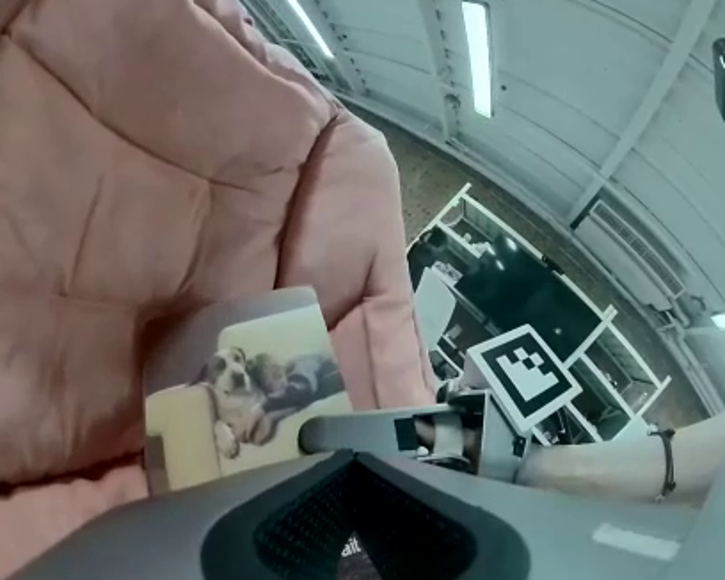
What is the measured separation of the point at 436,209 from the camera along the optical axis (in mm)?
3836

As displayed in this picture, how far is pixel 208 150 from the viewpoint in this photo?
0.788ft

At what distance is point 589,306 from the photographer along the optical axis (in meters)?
2.307

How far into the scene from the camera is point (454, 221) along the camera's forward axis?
3.627m

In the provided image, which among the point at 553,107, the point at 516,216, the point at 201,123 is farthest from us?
the point at 516,216

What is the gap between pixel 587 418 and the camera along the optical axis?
8.144ft

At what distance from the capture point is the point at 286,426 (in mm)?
182

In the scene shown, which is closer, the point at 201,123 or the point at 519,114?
the point at 201,123

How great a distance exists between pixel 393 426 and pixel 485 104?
321.6 centimetres

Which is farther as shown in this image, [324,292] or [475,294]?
[475,294]

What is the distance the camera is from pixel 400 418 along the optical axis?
0.557ft

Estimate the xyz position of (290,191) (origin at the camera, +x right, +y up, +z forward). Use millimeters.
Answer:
(-97, 137, 356)

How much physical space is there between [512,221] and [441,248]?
214.7 cm

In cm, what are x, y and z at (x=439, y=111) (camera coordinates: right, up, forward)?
(107.0, 249.5, 338.6)

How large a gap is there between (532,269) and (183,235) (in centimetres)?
302.4

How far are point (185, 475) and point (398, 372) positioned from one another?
0.254 m

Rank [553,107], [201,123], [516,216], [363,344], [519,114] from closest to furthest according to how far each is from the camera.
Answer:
[201,123] → [363,344] → [553,107] → [519,114] → [516,216]

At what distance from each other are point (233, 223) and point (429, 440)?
0.955ft

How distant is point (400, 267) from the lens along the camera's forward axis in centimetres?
40.4

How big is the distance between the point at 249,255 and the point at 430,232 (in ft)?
6.519

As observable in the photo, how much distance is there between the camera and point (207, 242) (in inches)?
10.36

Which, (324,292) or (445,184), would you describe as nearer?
(324,292)

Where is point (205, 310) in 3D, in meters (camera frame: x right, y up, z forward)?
(-0.159, -0.018, 0.247)
